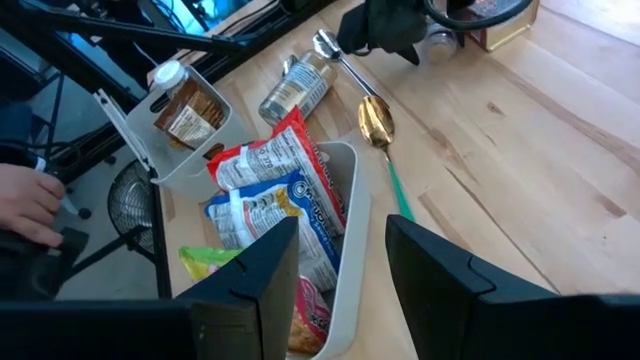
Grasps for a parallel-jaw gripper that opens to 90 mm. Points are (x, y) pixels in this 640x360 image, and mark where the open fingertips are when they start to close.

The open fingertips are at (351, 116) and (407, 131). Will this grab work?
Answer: Yes

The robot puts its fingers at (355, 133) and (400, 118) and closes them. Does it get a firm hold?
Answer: Yes

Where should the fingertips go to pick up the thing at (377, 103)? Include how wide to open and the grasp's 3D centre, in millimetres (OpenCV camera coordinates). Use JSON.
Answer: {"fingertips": [[354, 132], [401, 119]], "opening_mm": 59, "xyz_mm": [72, -64, 403]}

